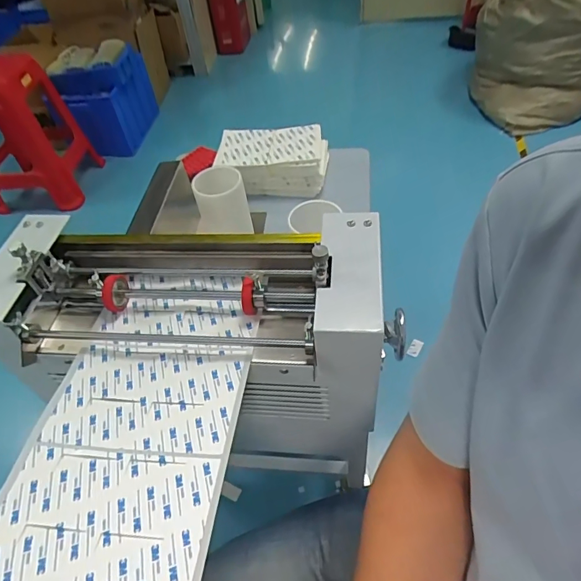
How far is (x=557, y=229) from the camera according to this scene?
0.222 m

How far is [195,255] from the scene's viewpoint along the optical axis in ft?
1.955

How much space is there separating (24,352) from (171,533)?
0.320 meters

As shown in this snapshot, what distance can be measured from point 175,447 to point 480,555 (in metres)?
0.285

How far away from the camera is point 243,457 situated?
1.010 m

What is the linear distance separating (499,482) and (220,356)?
321 millimetres

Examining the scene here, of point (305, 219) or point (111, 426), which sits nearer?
point (111, 426)

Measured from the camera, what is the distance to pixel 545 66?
1.960 metres

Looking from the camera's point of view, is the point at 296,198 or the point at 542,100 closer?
the point at 296,198

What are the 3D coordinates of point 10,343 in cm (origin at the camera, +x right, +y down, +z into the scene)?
(-34.2, 6.5, 53.6)

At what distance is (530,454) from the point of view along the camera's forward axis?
0.252 meters

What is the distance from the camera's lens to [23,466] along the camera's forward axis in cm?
44.1

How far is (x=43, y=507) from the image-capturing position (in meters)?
0.412

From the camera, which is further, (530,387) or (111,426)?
(111,426)

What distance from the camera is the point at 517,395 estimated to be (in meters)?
0.251

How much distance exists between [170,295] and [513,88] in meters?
2.119

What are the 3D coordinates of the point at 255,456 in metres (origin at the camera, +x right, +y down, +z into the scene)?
(-0.081, 0.384, 1.013)

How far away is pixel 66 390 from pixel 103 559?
0.646 feet

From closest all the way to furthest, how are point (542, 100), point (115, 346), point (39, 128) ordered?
point (115, 346), point (39, 128), point (542, 100)

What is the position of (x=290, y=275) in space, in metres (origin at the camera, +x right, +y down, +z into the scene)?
(0.000, -0.019, 0.580)

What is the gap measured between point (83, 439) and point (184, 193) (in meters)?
0.692

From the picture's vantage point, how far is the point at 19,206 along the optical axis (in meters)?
1.931

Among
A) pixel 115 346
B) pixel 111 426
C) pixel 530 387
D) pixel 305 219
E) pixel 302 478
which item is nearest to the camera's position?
pixel 530 387
